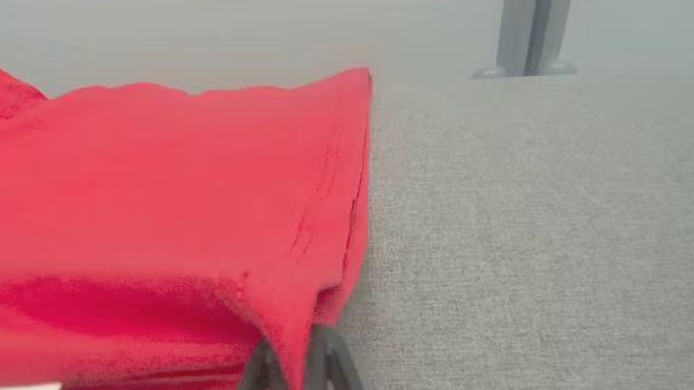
Question: Which has the larger depth value, the spot at pixel column 503, row 179 or the spot at pixel column 630, row 61? Answer in a sentence.
Answer: Of the spot at pixel column 503, row 179 and the spot at pixel column 630, row 61, the more distant from the viewpoint is the spot at pixel column 630, row 61.

Question: distance the spot at pixel column 620, row 40 and the spot at pixel column 418, row 37
Answer in millimeters. Answer in a sentence.
Answer: Measured point to point, the spot at pixel column 620, row 40 and the spot at pixel column 418, row 37 are 198 millimetres apart.

Question: What's the distance from my viewpoint to the spot at pixel column 406, row 235 in millimeters? Answer in a sentence.
Answer: From the look of it, the spot at pixel column 406, row 235 is 242 millimetres from the camera.

Question: please estimate depth for the spot at pixel column 418, row 37
Answer in millimeters. Answer in a sentence.
Answer: The spot at pixel column 418, row 37 lies at roughly 649 millimetres from the camera.

Question: At what distance from the camera does the spot at pixel column 88, row 56 appear in millimeters? Answer in a sentence.
Answer: From the viewpoint of this photo, the spot at pixel column 88, row 56 is 658 millimetres away.

Question: What's the z-distance of the spot at pixel column 124, row 26 from the camera in millimeters? Answer in a sentence.
Answer: In this image, the depth of the spot at pixel column 124, row 26 is roughly 640 millimetres.

Question: What's the distance from my viewpoint to the spot at pixel column 620, row 40 in millimeters? Answer in a sentence.
Answer: The spot at pixel column 620, row 40 lies at roughly 653 millimetres from the camera.

